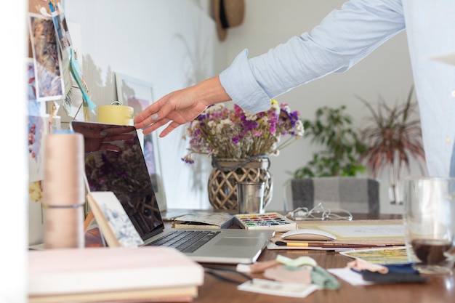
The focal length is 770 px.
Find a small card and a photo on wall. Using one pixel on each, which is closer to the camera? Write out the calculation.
Small card: pixel (278, 288), depth ≈ 97.1 cm
Photo on wall: pixel (46, 59), depth ≈ 124.3 cm
Compare the depths: 97.1 < 124.3
Closer: small card
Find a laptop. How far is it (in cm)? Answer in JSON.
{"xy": [142, 202], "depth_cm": 133.6}
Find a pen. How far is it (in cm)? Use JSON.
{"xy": [325, 244], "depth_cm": 127.3}
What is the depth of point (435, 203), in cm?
103.2
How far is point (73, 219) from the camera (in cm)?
100.1
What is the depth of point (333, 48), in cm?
147.8
